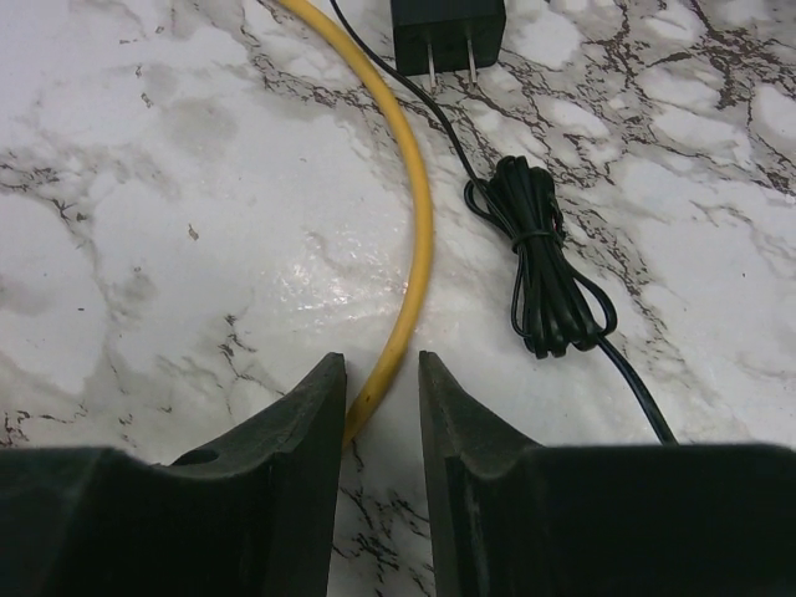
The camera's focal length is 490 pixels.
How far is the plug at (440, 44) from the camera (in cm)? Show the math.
Physical span ≈ 3.4 cm
Endpoints: (394, 44), (500, 44)
Apparent span = 500 − 394 = 106 px
Depth = focal length × physical span / apparent span = 490 × 3.4 / 106 = 15.7 cm
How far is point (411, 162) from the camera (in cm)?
16.1
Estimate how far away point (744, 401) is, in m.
0.148
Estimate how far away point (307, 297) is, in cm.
15.9
